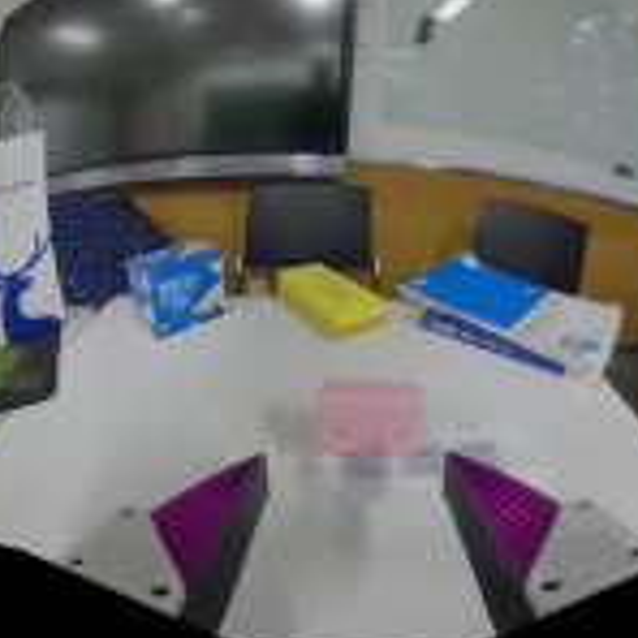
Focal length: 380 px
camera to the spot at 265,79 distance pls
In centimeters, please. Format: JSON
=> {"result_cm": 115.8}
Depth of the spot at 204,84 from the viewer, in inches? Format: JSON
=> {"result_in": 45.3}
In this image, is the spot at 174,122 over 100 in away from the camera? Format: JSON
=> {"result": false}
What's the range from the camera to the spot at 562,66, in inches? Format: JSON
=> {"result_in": 44.3}
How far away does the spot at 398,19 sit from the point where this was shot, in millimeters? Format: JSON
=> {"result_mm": 1113}
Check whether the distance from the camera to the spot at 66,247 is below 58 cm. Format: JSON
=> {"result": false}
